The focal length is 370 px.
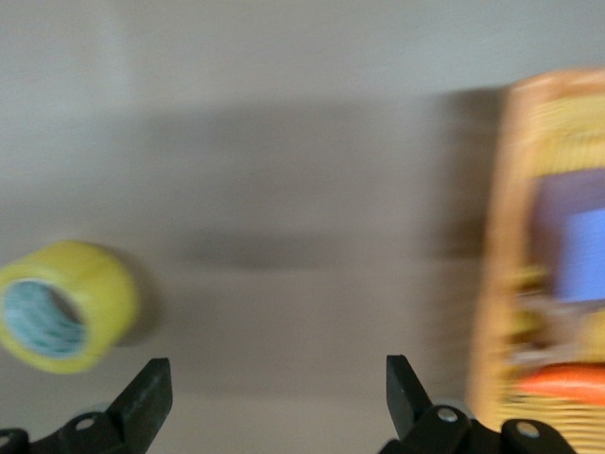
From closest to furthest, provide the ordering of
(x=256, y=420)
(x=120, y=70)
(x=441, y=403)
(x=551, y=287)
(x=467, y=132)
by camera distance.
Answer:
1. (x=551, y=287)
2. (x=467, y=132)
3. (x=120, y=70)
4. (x=441, y=403)
5. (x=256, y=420)

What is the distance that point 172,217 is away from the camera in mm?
312

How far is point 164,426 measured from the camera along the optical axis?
1.275 ft

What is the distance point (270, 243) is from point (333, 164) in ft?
0.276

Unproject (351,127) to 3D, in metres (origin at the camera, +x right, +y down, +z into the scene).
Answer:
(0.034, -0.074, 0.269)

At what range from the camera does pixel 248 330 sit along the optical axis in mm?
338

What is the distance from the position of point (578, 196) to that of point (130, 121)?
31.9cm

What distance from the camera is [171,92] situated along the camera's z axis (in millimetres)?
278

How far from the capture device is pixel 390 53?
0.250 meters

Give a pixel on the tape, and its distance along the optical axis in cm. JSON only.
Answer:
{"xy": [106, 294], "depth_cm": 32.2}

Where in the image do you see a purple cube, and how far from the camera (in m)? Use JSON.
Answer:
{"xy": [582, 241], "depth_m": 0.207}

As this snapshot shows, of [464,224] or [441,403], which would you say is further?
[441,403]

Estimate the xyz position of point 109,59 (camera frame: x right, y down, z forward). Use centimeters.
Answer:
(-14.9, -12.9, 27.6)

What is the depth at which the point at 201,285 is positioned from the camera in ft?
1.079

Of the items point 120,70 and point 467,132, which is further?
point 120,70

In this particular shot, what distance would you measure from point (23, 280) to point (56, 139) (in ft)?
0.393

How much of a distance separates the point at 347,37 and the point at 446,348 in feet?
0.851

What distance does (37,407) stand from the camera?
1.324ft

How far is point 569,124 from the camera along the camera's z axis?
0.235 m
